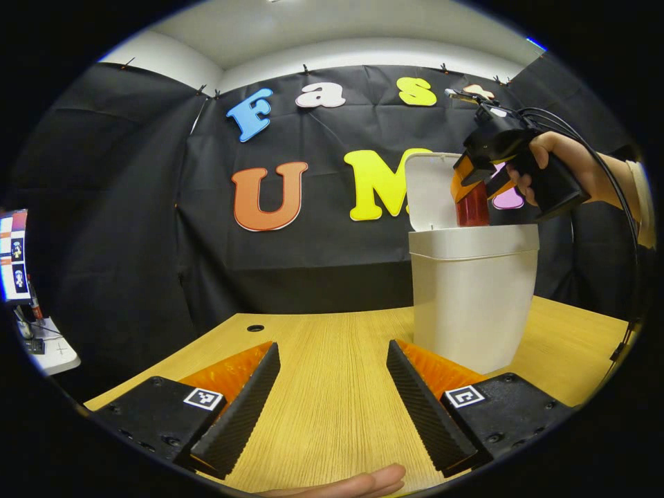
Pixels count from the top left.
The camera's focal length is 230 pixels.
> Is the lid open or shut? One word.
Open
> How much more distant than the table seen at (x=324, y=387) is the spot at (x=198, y=296) (centimetres)? Answer in a sentence.
Compared with the table seen at (x=324, y=387), the spot at (x=198, y=296) is farther from the lens by 44.4 cm.
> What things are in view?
White bin, red object, colourful letters, wooden table, grippers, hands
> Quick one: depth of the spot at (x=504, y=201) (centimetres)? Answer in a sentence.
Measured from the camera, the spot at (x=504, y=201) is 60.8 cm away.
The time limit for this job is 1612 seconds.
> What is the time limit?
The time limit is 1612 seconds.
> What is the distance between the camera and the spot at (x=227, y=162) (centimetres)? Answer in a sentence.
The spot at (x=227, y=162) lies at roughly 73.8 cm from the camera.
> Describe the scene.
A hand-held gripper holds a red object over a white bin on a wooden table. Black sheeting covers the walls behind, with large colourful letters on it. Another gripper's jaws show in the foreground.
